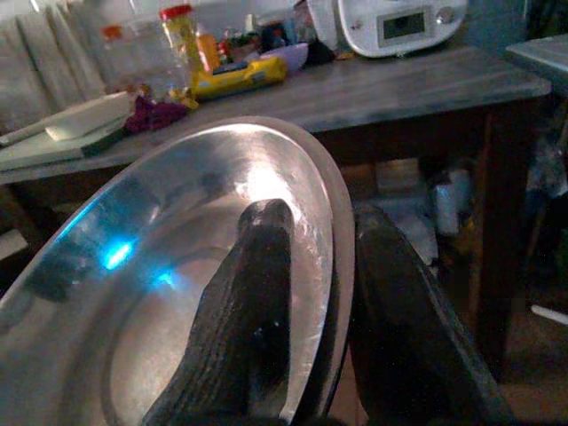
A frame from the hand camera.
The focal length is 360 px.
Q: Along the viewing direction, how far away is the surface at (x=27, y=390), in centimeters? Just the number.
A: 14.5
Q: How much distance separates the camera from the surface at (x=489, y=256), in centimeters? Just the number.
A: 63.3
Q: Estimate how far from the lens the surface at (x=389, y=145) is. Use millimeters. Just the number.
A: 551
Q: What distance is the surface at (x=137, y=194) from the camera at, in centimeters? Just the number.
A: 18.2
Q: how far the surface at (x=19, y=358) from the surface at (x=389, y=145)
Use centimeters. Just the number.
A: 50.9
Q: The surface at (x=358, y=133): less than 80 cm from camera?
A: yes
